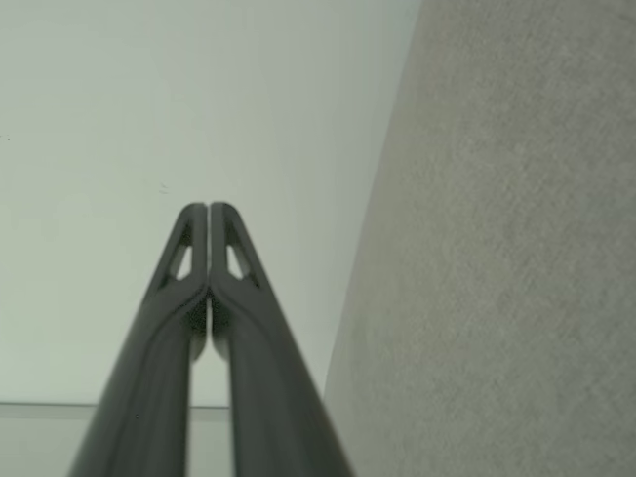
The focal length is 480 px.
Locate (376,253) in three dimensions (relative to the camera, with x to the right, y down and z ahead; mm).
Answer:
(48, 11, 439)

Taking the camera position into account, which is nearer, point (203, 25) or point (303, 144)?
point (203, 25)

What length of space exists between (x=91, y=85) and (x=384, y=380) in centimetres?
47.0

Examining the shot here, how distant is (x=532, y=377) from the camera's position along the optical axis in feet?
0.742

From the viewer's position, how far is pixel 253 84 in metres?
0.596

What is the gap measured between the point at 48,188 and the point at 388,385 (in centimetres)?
48.9

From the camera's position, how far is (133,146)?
0.584 m

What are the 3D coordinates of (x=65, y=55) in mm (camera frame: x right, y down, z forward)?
(-303, -224, 511)

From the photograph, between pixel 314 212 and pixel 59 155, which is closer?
pixel 59 155

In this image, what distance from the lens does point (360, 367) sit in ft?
1.538

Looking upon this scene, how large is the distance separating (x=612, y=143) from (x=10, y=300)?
790 mm

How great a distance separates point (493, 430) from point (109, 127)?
519 mm

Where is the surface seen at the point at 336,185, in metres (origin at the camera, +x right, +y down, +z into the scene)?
(0.024, -0.075, 0.682)

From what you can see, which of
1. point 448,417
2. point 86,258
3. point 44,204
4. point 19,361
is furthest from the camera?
point 19,361

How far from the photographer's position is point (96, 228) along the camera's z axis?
0.636m

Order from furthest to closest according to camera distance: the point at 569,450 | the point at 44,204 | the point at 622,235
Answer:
the point at 44,204, the point at 569,450, the point at 622,235

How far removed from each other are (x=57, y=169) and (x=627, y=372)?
0.605m

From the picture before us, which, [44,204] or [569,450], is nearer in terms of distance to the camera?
[569,450]

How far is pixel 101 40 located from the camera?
0.516 meters

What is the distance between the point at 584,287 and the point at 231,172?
0.524 metres

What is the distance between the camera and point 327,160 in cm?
67.6

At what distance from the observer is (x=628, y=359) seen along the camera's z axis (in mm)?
182

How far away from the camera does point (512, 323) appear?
0.237 meters
